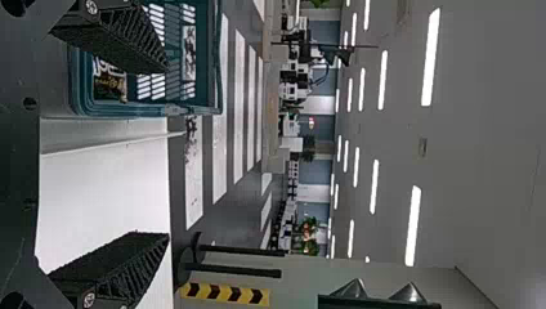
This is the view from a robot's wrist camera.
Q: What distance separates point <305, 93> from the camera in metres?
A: 9.82
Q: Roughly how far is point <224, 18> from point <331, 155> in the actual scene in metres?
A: 10.52
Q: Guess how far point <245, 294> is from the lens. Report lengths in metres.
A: 2.42
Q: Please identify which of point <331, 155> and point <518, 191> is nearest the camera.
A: point <518, 191>
